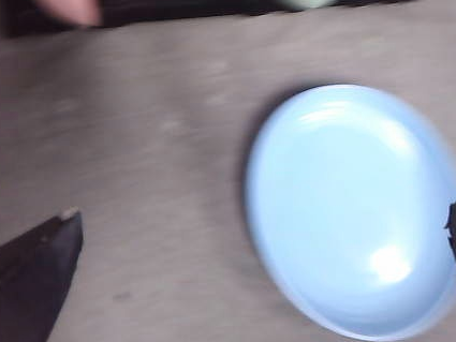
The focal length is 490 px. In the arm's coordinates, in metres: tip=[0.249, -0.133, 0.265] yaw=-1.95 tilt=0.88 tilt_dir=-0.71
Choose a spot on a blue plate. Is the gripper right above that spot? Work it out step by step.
Blue plate: at (355, 182)
Spot straight below the gripper: (137, 298)
Error right in the picture ≈ 0.172 m
Error up in the picture ≈ 0.095 m
Picture right, in the arm's axes = (cos(yaw), sin(yaw)) = (cos(-1.95), sin(-1.95)) = (-0.370, -0.929)
Picture up, in the arm's axes = (-sin(yaw), cos(yaw)) = (0.929, -0.370)
Move = error right × picture right + error up × picture up = 0.172 × (-0.370, -0.929) + 0.095 × (0.929, -0.370) = (0.025, -0.195) m
New position = tip + move = (0.249, -0.133) + (0.025, -0.195) = (0.274, -0.328) m
Length of the move = √(0.025² + (-0.195)²) = 0.197 m
Lined up (within 0.02 m)? 0.197 ≥ 0.02, so no
